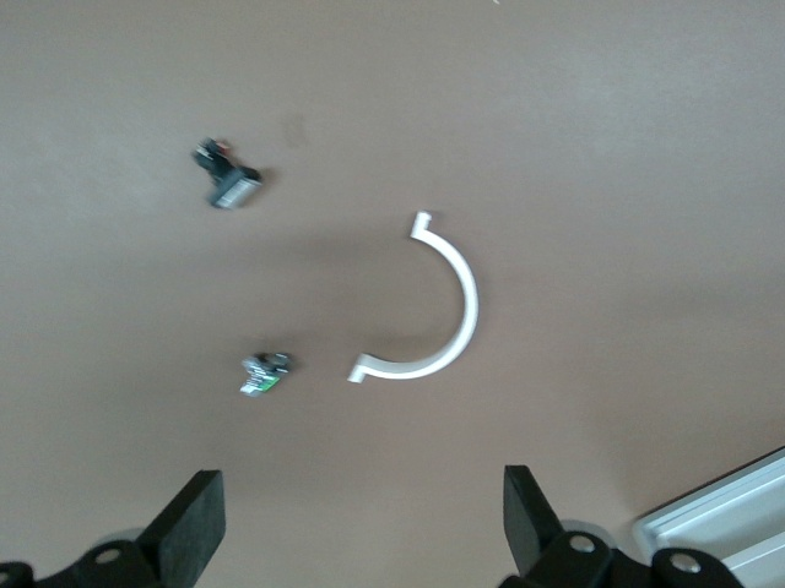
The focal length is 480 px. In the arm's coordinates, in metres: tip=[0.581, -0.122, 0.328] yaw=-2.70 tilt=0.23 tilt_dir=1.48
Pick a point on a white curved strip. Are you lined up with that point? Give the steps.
White curved strip: pixel (369, 366)
Where the gripper would land: (424, 266)
Gap right in the image ≈ -0.058 m
Gap up in the image ≈ -0.105 m
Image right, in the arm's axes = (cos(yaw), sin(yaw)) = (cos(-2.70), sin(-2.70)) = (-0.904, -0.427)
Image up, in the arm's axes = (-sin(yaw), cos(yaw)) = (0.427, -0.904)
Move = gap right * image right + gap up * image up = -0.058 * (-0.904, -0.427) + (-0.105) * (0.427, -0.904) = (0.008, 0.120) m
Target = tip + move = (0.581, -0.122) + (0.008, 0.120) = (0.589, -0.002) m
Distance to move = sqrt(0.008^2 + 0.120^2) = 0.120 m
Lined up (within 0.02 m)? 0.120 >= 0.02, so no
